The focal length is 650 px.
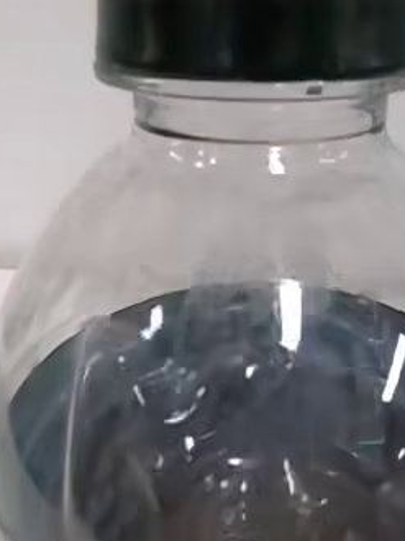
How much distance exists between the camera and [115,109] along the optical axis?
0.29 meters

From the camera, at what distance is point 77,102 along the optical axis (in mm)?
289

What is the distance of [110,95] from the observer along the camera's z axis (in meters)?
0.28

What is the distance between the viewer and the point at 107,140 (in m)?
0.30

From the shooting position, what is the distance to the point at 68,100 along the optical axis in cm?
28.8
